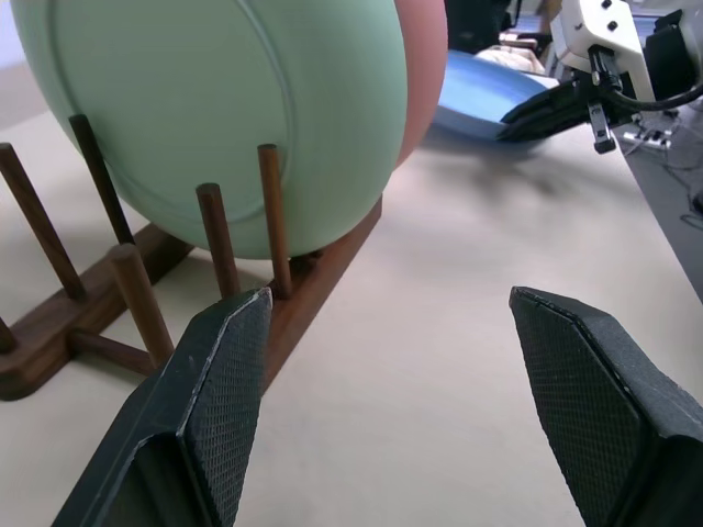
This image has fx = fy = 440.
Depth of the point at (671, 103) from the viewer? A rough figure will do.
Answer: Relative to the camera, the point at (671, 103) sits at a depth of 29cm.
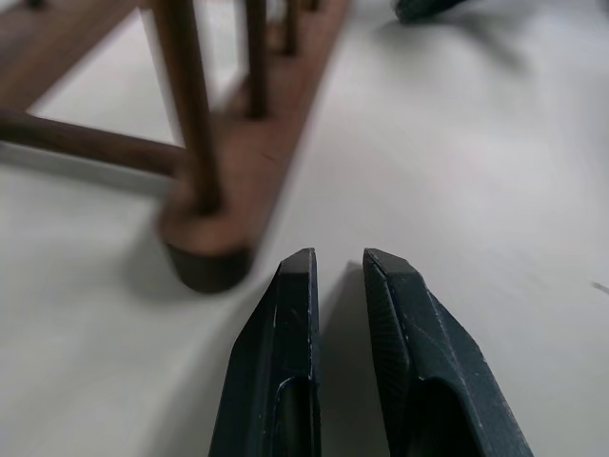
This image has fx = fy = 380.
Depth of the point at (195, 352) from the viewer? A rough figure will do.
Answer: Relative to the camera, the point at (195, 352) sits at a depth of 9cm.
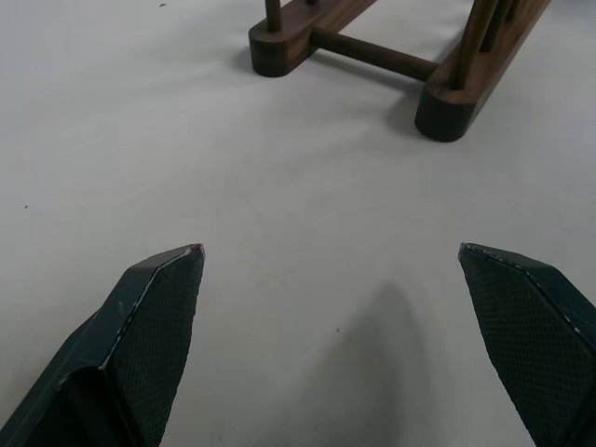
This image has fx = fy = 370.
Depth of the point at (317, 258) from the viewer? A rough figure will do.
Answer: Relative to the camera, the point at (317, 258) sits at a depth of 13cm.
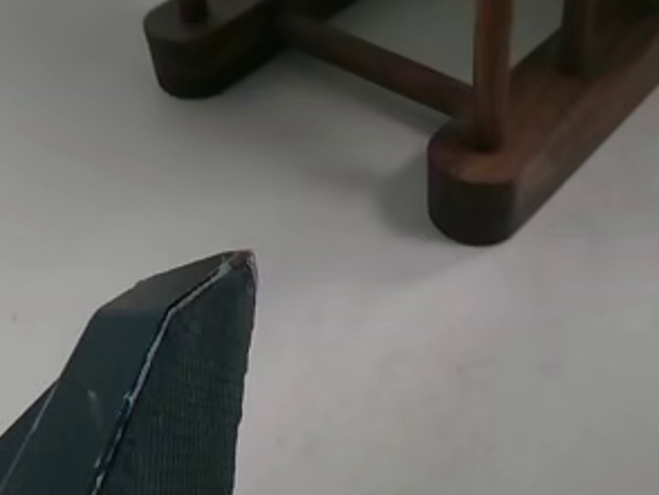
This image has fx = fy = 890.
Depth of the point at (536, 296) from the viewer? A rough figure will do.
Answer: Relative to the camera, the point at (536, 296) sits at a depth of 17cm.
